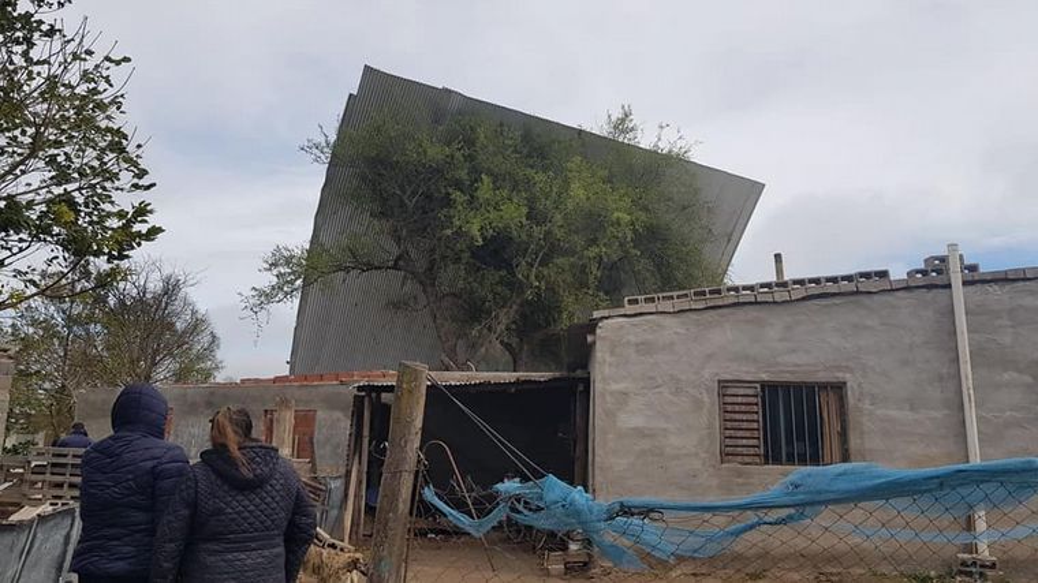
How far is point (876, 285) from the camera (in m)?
8.90
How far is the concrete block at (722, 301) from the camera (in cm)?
918.8
